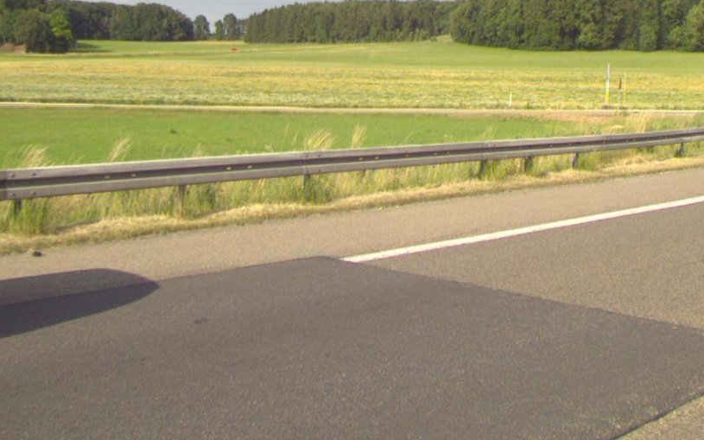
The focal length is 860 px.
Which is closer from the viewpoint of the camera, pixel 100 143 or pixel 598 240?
pixel 598 240

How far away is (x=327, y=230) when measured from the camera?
9.66 m

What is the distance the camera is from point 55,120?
55776 mm

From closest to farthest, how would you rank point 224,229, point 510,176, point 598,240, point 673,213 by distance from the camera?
1. point 598,240
2. point 224,229
3. point 673,213
4. point 510,176

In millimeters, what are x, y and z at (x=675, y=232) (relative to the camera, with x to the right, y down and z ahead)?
(3562, 114, 9629)

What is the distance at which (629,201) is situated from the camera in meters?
12.3

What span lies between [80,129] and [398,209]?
41645 millimetres

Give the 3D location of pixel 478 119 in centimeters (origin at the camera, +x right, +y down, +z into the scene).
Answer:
(877, -666, 5896)

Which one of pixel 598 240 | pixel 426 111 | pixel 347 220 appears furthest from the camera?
pixel 426 111

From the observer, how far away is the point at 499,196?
12790 millimetres

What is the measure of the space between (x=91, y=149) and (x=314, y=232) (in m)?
29.4

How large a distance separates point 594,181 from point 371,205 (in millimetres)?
5053

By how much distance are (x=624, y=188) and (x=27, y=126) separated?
44640mm

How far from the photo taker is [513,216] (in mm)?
10849

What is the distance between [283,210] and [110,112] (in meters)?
55.5

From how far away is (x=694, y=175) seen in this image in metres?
16.2

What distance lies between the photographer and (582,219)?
10669 mm

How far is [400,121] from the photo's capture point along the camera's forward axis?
5757cm

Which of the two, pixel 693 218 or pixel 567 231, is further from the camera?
pixel 693 218

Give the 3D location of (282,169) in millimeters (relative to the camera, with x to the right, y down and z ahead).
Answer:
(-918, -639, 11219)

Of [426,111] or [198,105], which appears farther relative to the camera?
[198,105]

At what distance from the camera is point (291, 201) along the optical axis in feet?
37.3

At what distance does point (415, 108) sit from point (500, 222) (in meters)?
55.8
